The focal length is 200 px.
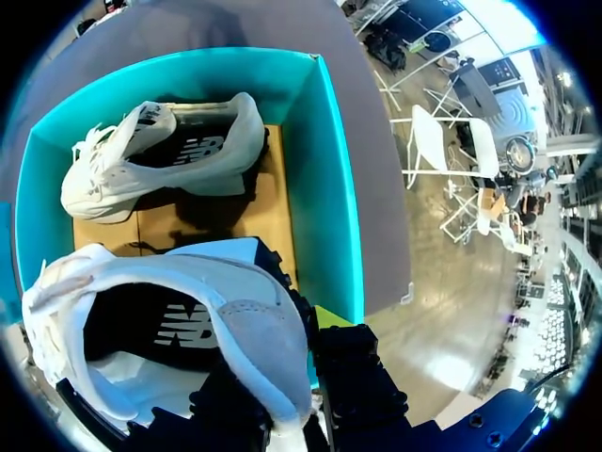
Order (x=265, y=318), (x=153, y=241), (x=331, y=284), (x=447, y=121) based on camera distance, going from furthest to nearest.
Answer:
(x=447, y=121) > (x=153, y=241) > (x=331, y=284) > (x=265, y=318)

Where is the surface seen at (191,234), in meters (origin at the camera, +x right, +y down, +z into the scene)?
(-0.136, 0.004, 0.224)

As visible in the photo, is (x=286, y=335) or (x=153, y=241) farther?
(x=153, y=241)

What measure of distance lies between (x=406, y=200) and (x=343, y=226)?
1498 mm

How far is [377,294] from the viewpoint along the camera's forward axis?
1.072 feet

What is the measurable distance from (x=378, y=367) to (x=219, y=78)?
9.73 inches

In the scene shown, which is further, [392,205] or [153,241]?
[392,205]

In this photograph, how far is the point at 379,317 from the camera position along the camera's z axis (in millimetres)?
1303

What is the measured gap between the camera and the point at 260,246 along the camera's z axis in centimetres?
12.8

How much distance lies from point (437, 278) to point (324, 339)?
2.031 meters

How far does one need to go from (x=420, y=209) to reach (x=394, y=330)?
3.379 ft

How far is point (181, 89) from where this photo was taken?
140mm

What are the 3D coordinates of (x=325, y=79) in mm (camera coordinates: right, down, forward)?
(23, -131, 136)

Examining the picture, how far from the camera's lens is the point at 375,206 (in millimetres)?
323

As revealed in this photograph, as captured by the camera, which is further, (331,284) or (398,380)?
(398,380)

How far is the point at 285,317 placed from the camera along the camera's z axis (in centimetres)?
7.6

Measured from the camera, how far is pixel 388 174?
33.5 centimetres

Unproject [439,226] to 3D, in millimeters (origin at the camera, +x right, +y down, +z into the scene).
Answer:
(1333, -40, 1555)

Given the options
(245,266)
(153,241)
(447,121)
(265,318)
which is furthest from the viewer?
(447,121)

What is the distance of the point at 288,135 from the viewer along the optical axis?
0.238 m

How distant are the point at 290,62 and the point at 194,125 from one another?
12.2 centimetres

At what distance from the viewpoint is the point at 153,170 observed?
122 mm

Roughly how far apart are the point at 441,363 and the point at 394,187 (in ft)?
9.774
